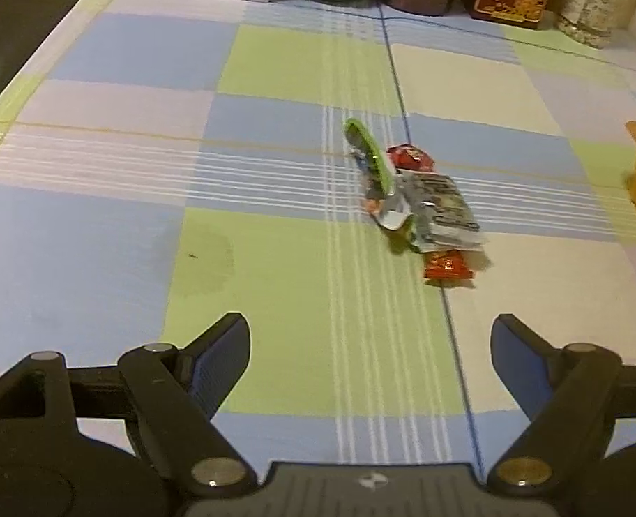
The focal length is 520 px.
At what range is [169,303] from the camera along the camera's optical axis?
12.13 inches

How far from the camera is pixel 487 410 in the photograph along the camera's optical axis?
287mm

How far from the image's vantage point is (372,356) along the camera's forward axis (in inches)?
11.99

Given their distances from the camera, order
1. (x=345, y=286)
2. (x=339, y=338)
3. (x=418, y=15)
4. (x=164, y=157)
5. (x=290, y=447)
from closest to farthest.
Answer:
1. (x=290, y=447)
2. (x=339, y=338)
3. (x=345, y=286)
4. (x=164, y=157)
5. (x=418, y=15)

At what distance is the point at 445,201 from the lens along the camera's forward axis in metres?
0.351

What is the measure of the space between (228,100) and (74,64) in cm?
17.1

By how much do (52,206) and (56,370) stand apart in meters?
0.295

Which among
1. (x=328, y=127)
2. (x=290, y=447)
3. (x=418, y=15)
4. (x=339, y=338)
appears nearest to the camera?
(x=290, y=447)

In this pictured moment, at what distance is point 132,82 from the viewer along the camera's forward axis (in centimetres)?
44.4

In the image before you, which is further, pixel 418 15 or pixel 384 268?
pixel 418 15

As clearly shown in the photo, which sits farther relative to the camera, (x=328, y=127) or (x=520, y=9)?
(x=520, y=9)

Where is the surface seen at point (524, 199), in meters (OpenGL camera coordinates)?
(0.173, 0.048, -0.412)

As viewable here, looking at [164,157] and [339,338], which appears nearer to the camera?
[339,338]

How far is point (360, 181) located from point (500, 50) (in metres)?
0.337

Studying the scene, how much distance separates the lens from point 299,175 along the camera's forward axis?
1.305 feet

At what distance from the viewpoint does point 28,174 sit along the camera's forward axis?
0.355m

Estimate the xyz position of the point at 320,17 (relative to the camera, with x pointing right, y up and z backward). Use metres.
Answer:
(-0.001, 0.290, -0.583)

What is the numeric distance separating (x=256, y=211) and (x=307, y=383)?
134mm

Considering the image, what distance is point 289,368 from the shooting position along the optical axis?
292 mm

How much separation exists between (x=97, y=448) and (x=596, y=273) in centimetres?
38.7

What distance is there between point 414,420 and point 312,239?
14.2 cm

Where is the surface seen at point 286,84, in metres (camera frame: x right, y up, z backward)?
(-0.031, 0.164, -0.477)

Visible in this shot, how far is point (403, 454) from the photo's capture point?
0.266 meters
